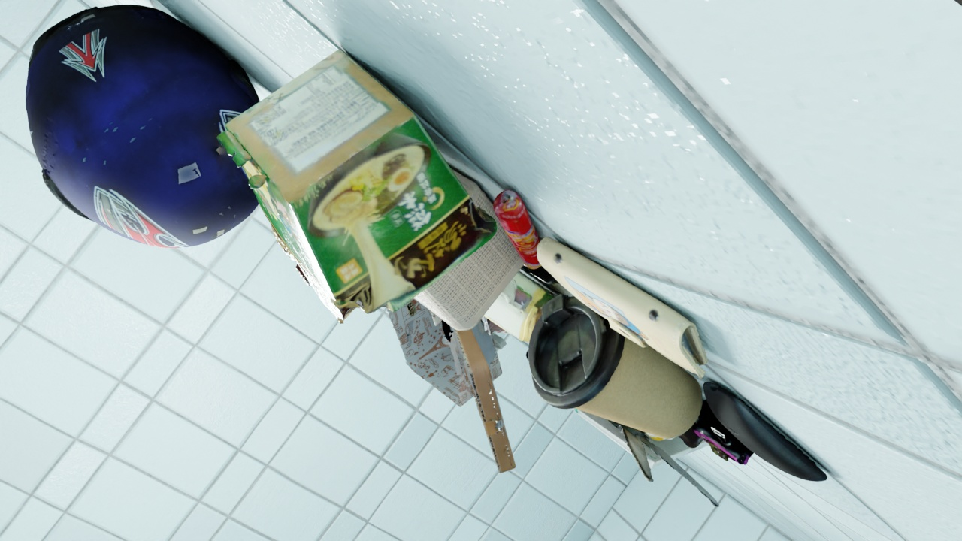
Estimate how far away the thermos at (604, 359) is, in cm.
55.5
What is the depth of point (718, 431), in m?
0.596
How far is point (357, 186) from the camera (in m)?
0.345
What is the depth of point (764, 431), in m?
0.543
